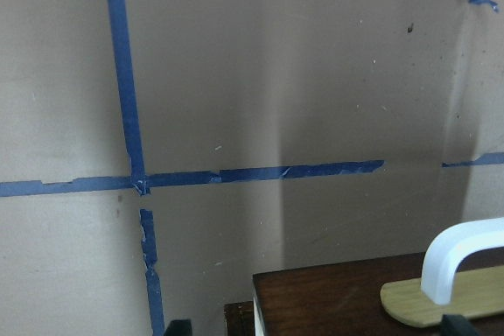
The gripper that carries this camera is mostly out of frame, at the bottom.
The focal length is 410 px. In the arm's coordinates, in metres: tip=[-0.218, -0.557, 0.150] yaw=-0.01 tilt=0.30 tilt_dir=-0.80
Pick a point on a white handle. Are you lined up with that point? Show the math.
White handle: at (465, 239)
Where the gripper would land: (253, 194)
Gap right in the image ≈ 0.087 m
Gap up in the image ≈ 0.014 m, after correcting for the viewing angle (in raw pixels, the point is below the landing spot)
Image right, in the arm's axes = (cos(yaw), sin(yaw)) = (cos(-0.01), sin(-0.01)) = (1.000, -0.010)
Image up, in the arm's axes = (-sin(yaw), cos(yaw)) = (0.010, 1.000)
Move = gap right * image right + gap up * image up = 0.087 * (1.000, -0.010) + 0.014 * (0.010, 1.000) = (0.087, 0.013) m
Target = tip + move = (-0.218, -0.557) + (0.087, 0.013) = (-0.131, -0.544) m
Length of the move = sqrt(0.087^2 + 0.013^2) = 0.088 m
Lined up (within 0.02 m)? 0.088 >= 0.02, so no
